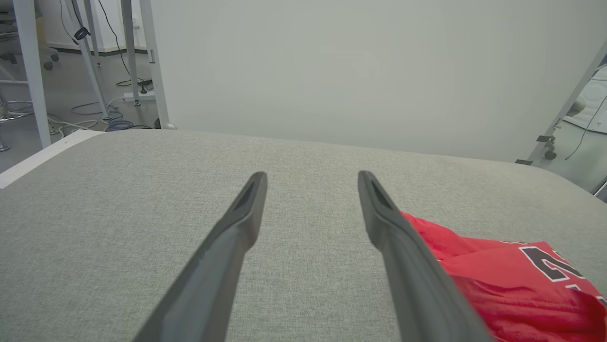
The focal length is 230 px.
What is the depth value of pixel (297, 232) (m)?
I'd say 0.263 meters.
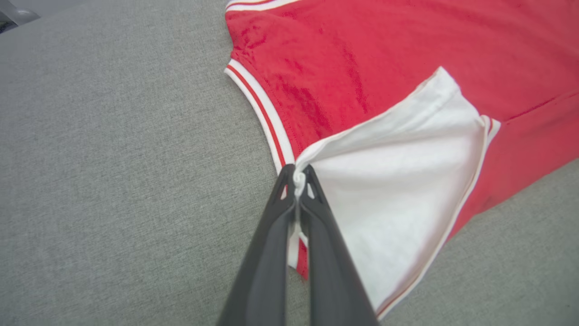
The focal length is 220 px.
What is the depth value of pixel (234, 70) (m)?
I'd say 0.185 meters.
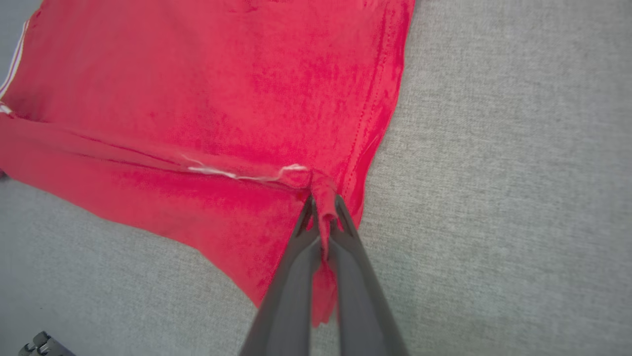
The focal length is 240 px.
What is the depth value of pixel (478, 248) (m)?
I'd say 0.112 meters.
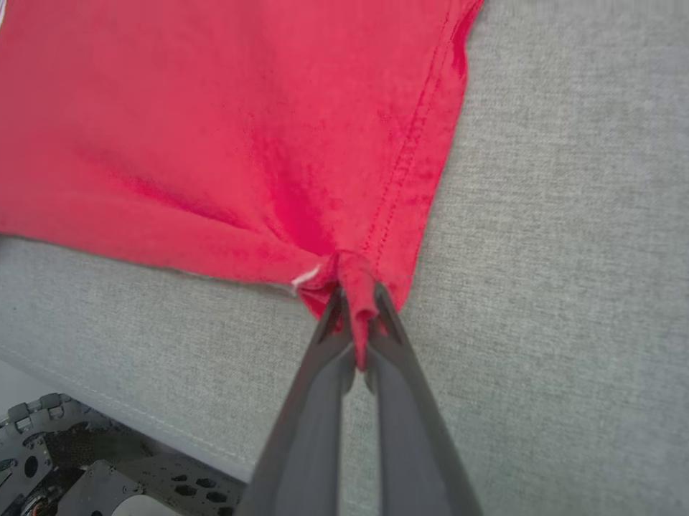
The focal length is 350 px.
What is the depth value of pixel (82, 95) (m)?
I'd say 0.198 meters.
